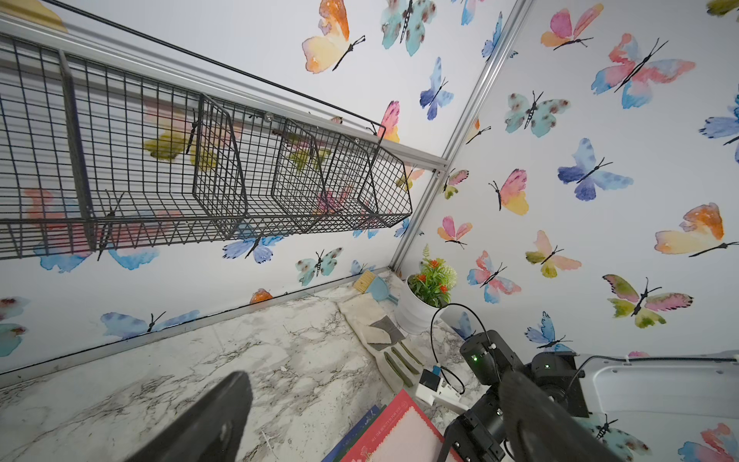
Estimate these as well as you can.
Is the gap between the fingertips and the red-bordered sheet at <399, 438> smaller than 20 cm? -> No
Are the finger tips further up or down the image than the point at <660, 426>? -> Up
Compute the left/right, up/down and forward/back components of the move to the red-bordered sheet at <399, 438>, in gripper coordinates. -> Right 4.1 cm, down 35.0 cm, forward 16.0 cm
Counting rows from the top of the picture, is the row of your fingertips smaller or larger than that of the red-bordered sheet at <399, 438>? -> Smaller
